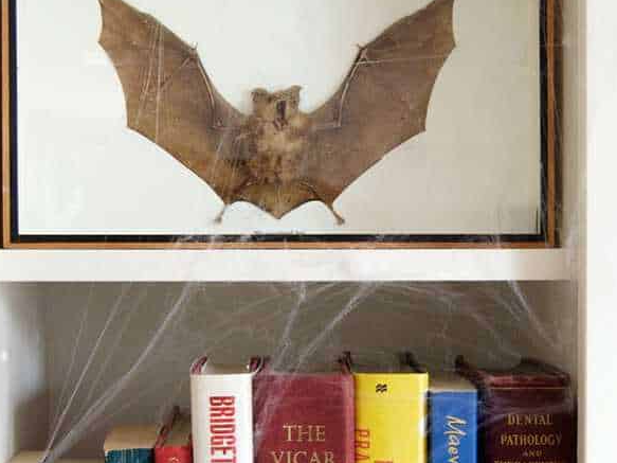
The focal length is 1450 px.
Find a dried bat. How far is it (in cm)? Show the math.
Location: (276, 119)
Edges: (128, 108), (425, 108)
Apparent size = 425 - 128 = 297 px
True size ≈ 18.7 cm
Depth = focal length * true size / apparent size = 1450 * 18.7 / 297 = 91.3 cm
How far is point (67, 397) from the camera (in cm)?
94.4
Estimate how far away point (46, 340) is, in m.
0.96
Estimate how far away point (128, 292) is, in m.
0.92
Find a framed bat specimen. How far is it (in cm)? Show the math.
Location: (276, 90)
Edges: (5, 90), (552, 90)
Apparent size = 552 - 5 = 547 px
True size ≈ 34.4 cm
Depth = focal length * true size / apparent size = 1450 * 34.4 / 547 = 91.2 cm
